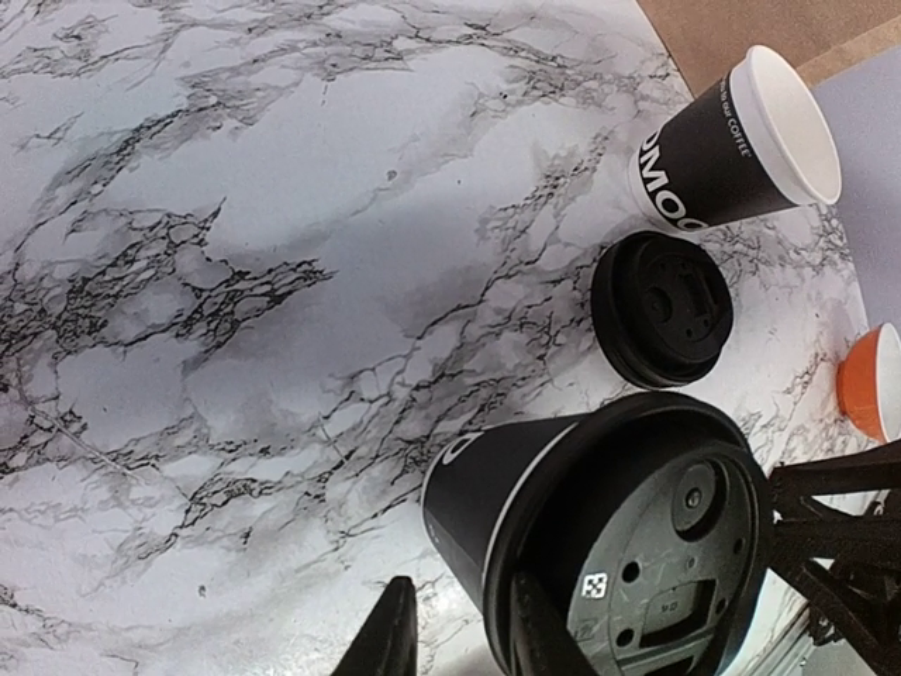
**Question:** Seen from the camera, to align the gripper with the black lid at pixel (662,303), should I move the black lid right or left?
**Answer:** Left.

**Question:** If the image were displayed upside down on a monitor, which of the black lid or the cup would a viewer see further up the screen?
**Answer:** The black lid.

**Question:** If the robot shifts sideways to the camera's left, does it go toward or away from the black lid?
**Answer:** Away from.

